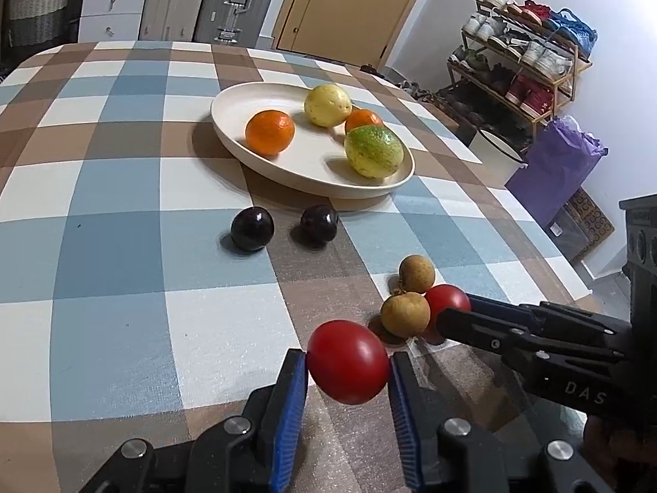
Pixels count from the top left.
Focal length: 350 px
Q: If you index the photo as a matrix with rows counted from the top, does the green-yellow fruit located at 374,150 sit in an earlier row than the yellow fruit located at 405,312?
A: yes
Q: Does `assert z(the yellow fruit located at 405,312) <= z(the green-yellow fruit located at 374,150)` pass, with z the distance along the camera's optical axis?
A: yes
